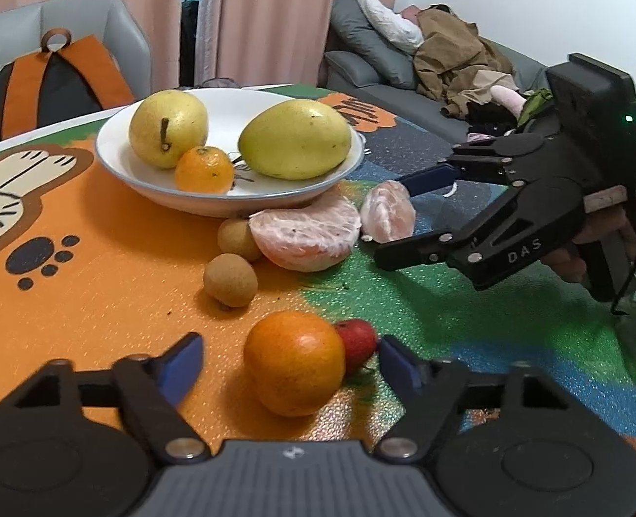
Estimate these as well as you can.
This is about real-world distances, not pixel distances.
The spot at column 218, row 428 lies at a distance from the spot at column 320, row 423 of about 4.3 centimetres.
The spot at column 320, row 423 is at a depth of 14.6 centimetres.
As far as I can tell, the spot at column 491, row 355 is 19.0 centimetres from the camera.
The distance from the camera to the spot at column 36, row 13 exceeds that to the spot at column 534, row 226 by 30.2 centimetres.
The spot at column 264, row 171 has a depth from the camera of 25.3 centimetres.
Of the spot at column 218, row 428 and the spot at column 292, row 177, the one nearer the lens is the spot at column 218, row 428.
